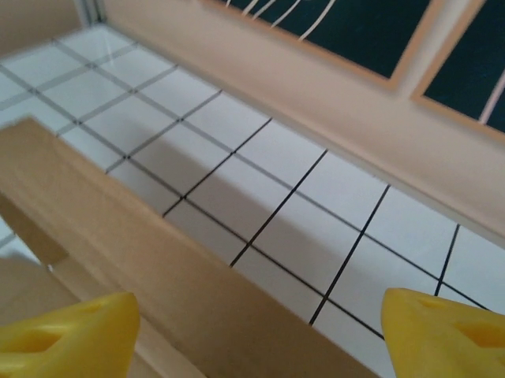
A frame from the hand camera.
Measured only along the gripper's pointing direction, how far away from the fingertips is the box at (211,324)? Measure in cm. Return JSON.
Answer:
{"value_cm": 3.2}
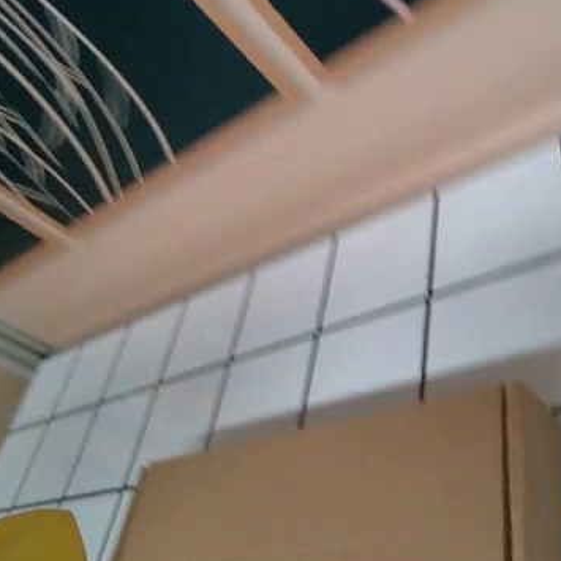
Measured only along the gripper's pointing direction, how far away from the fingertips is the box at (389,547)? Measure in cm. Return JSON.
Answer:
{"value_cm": 13.2}
